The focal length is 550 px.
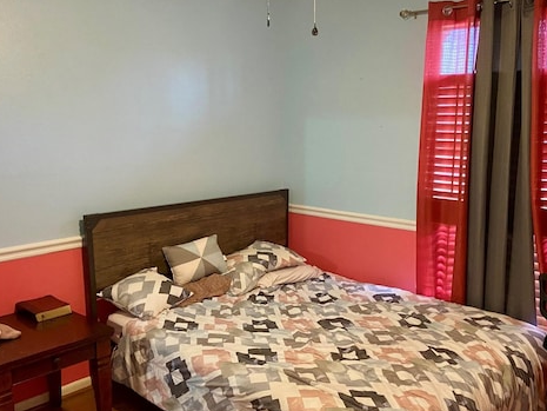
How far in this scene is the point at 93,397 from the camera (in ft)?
10.2

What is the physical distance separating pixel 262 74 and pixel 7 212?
1899 millimetres

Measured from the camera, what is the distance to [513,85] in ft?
9.17

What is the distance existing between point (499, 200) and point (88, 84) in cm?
230

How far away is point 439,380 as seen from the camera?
7.16 feet

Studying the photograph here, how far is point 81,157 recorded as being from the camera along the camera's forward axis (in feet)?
10.0

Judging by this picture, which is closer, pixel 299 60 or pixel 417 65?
pixel 417 65

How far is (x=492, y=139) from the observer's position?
9.64 feet

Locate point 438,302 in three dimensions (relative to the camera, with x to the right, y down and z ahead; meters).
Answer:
(0.94, 0.55, 3.08)

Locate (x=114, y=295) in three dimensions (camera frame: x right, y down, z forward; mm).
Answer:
(-850, 481, 3009)

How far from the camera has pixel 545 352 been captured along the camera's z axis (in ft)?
8.32

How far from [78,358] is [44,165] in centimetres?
101

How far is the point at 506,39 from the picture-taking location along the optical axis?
9.21 ft

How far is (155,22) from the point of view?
10.8 feet

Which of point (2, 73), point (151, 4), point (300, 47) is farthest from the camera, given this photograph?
point (300, 47)

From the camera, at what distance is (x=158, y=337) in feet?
8.89

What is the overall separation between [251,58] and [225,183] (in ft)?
2.86

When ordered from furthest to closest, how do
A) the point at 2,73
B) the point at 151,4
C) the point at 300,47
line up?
the point at 300,47
the point at 151,4
the point at 2,73

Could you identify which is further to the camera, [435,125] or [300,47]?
[300,47]

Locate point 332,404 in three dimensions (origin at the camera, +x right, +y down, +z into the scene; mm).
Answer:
(220, 742, 2038)

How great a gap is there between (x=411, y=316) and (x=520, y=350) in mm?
593

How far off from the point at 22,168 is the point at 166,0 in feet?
4.23
